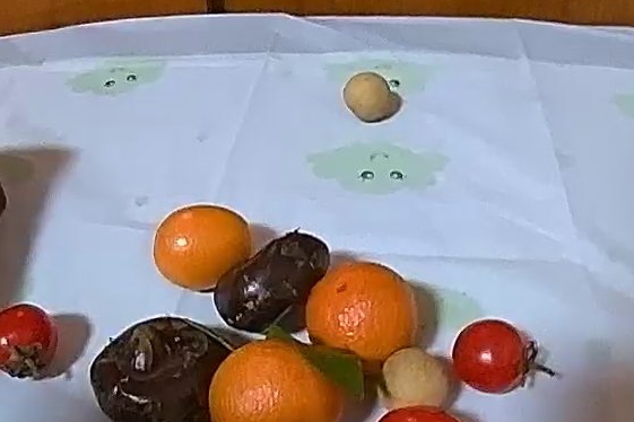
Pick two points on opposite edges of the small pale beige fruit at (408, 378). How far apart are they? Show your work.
Physical size ≈ 2.4 cm
Edges: (381, 379), (452, 377)
Apparent size = √((452 - 381)² + (379 - 377)²) = 71 px
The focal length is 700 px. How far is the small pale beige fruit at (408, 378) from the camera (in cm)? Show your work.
Depth = focal length × physical size / apparent size = 700 × 2.4 / 71 = 23.7 cm
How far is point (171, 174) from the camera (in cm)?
34.6
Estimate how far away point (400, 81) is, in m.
0.410
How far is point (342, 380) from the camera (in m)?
0.212
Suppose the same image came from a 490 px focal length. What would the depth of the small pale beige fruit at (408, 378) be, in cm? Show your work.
Depth = focal length × physical size / apparent size = 490 × 2.4 / 71 = 16.6 cm
